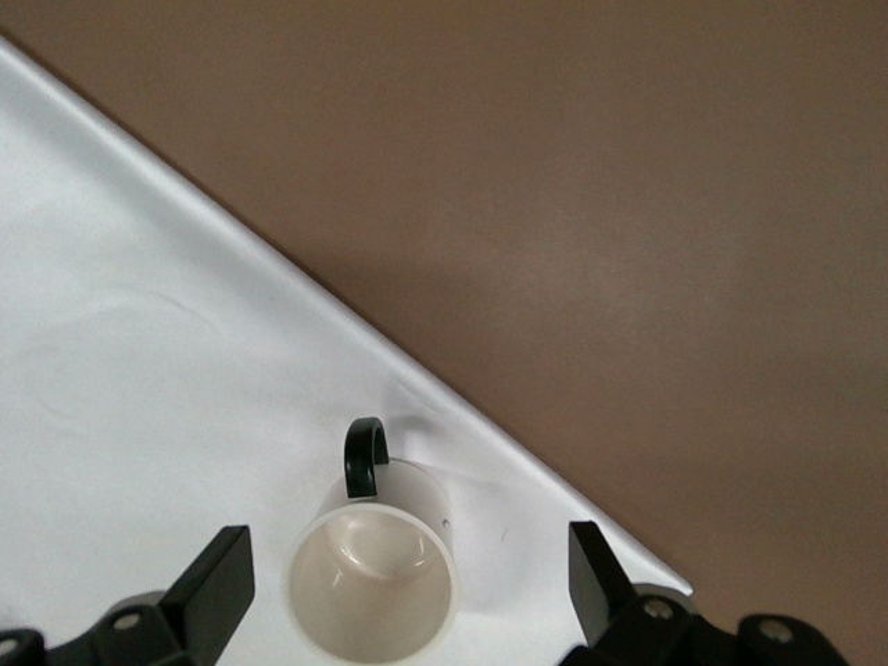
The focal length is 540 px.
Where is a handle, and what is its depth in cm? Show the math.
Pixel: (365, 440)
Edge pixels: (366, 418), (366, 497)
Size in the image = 497 - 418 = 79 px
Physical size ~ 4.6 cm
Depth = focal length * physical size / size in the image = 540 * 4.6 / 79 = 31.4 cm
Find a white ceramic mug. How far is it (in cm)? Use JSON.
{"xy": [371, 583], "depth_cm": 36.0}
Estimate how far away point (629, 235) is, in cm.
35.0
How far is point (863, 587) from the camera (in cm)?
37.3
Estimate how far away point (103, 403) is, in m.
0.356
